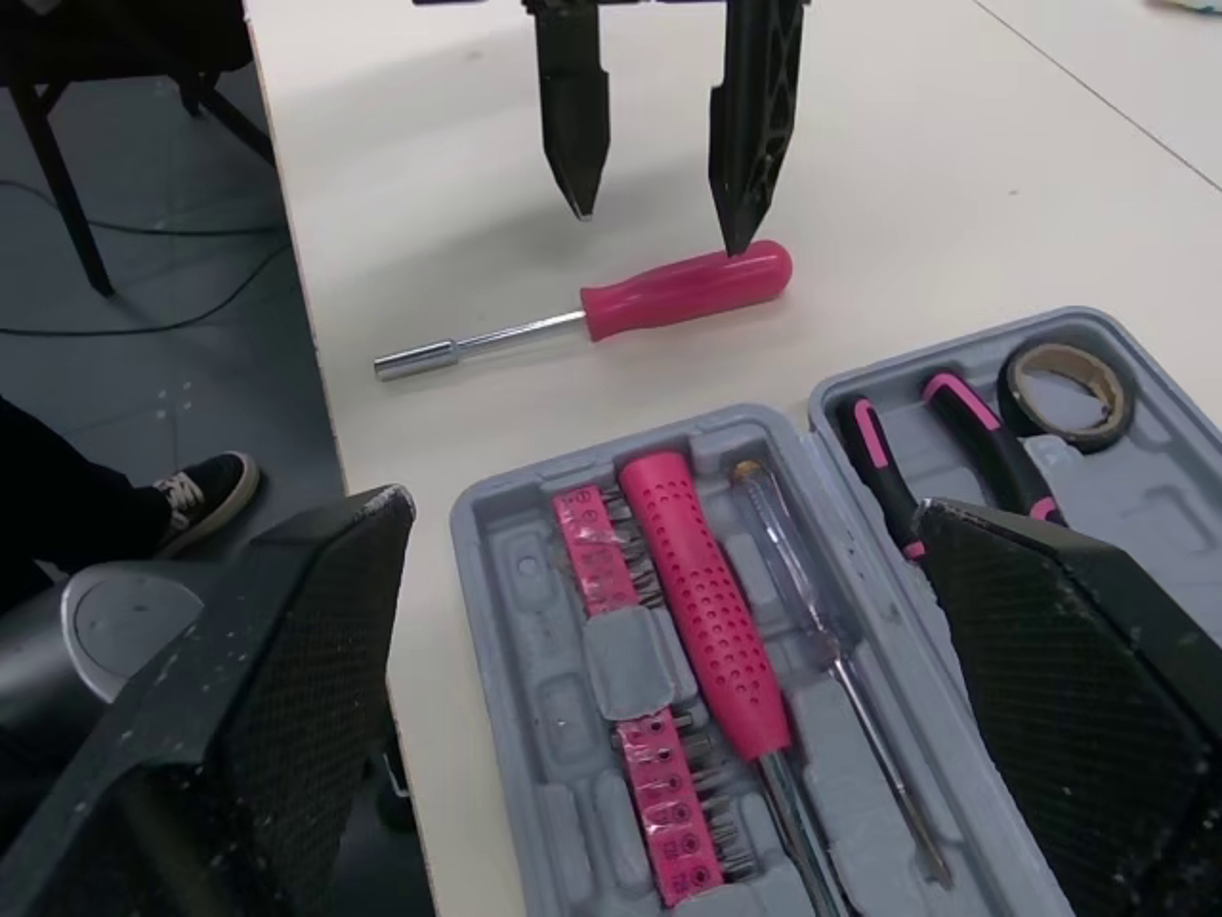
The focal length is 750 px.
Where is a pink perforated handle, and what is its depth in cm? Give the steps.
Location: (707, 285)
Opposite edges: (586, 315), (792, 264)
Apparent size = √((792 − 586)² + (315 − 264)²) = 212 px
True size ≈ 8.6 cm
Depth = focal length × true size / apparent size = 750 × 8.6 / 212 = 30.4 cm
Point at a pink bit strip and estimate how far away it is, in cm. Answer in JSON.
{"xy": [669, 810], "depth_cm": 19.9}
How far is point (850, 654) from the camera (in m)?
0.22
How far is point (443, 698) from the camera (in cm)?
23.7
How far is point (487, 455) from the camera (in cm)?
28.3
